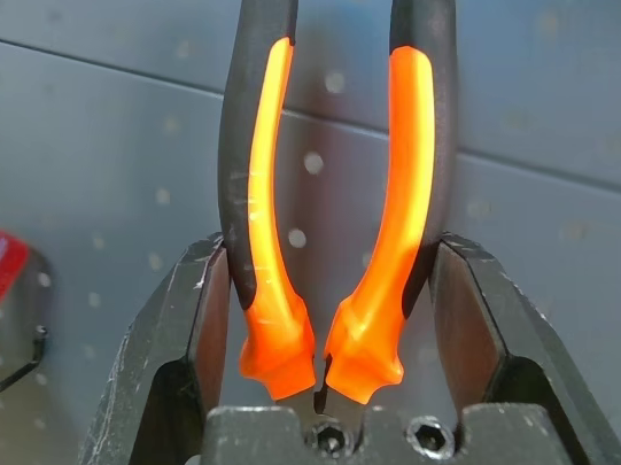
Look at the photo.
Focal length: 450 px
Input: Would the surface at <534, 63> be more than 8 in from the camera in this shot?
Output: No
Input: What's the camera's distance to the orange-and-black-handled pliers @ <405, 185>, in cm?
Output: Approx. 11.6 cm
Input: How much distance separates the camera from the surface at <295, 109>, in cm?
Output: Approx. 14.4 cm
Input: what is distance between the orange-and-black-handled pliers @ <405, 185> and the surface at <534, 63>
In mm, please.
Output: Approx. 52 mm
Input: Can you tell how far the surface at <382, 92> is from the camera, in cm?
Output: Approx. 13.7 cm
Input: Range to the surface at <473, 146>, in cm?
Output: Approx. 13.4 cm
